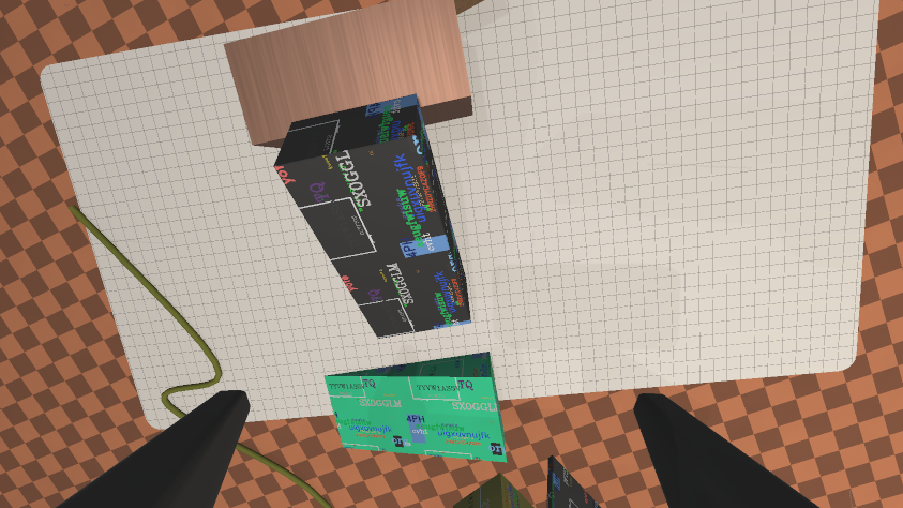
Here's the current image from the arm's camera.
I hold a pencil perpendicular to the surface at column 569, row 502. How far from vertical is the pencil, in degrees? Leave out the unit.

76

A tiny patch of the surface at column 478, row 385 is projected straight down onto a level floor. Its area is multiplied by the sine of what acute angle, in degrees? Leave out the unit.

73

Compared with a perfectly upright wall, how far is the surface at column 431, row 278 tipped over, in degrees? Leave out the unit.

55

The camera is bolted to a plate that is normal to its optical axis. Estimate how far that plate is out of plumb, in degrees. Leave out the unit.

78

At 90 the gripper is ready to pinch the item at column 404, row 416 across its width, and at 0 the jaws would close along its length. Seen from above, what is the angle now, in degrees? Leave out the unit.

12

